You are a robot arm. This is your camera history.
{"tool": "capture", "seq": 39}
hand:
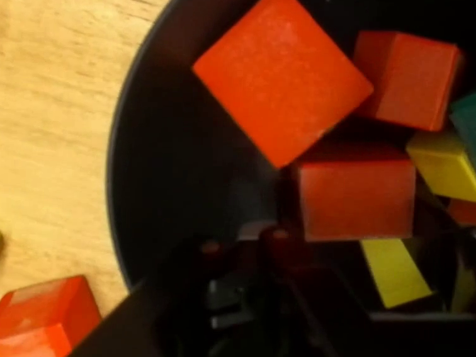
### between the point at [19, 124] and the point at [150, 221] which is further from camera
point at [19, 124]

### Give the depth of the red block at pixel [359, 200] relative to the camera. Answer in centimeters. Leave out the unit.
15.0

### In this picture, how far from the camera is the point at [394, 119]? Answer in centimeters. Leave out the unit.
15.3

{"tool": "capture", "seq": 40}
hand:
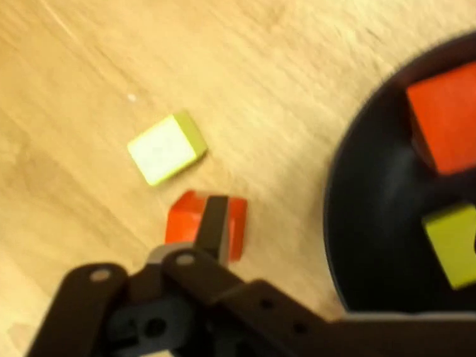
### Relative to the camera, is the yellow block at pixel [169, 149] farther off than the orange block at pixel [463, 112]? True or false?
True.

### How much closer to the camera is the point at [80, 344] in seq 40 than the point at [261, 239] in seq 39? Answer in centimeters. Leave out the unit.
3.7

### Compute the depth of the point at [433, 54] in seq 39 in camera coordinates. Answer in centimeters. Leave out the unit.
14.6

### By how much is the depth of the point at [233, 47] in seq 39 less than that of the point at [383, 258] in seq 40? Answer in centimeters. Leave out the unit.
10.6

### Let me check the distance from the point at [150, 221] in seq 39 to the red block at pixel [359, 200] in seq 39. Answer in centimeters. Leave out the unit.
6.8

